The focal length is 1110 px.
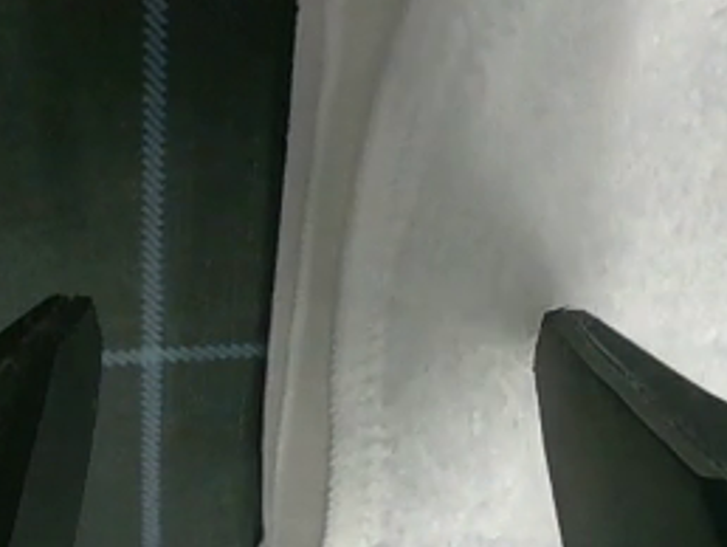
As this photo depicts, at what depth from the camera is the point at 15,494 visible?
0.369ft

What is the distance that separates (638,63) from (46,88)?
0.269 ft

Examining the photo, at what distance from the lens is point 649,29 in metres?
0.15

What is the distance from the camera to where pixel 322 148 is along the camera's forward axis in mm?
151

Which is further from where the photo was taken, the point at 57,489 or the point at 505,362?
the point at 505,362

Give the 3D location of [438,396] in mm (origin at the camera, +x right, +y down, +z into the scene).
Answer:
(11, 19, 174)

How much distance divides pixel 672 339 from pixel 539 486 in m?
0.03

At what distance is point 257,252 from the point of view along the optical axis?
0.565 feet

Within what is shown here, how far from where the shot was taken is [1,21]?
141 millimetres

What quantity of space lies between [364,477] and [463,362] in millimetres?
24

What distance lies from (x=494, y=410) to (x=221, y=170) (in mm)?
58

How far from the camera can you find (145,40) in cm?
14.7

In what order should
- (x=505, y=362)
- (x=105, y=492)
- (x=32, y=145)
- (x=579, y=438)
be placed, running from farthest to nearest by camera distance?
(x=105, y=492) → (x=505, y=362) → (x=32, y=145) → (x=579, y=438)

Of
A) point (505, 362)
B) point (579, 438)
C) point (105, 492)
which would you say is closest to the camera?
point (579, 438)

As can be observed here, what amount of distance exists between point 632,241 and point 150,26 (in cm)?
8.0

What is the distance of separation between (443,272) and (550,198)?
19mm

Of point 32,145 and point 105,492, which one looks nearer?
point 32,145

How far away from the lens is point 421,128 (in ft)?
0.49

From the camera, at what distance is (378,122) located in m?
0.15

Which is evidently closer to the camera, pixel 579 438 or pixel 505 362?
pixel 579 438

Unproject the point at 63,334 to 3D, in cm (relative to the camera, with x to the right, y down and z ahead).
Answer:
(-3.6, 0.7, 13.4)

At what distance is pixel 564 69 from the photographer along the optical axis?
15.2cm

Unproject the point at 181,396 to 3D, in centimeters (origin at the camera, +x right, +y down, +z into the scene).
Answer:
(-3.1, 2.0, 18.7)
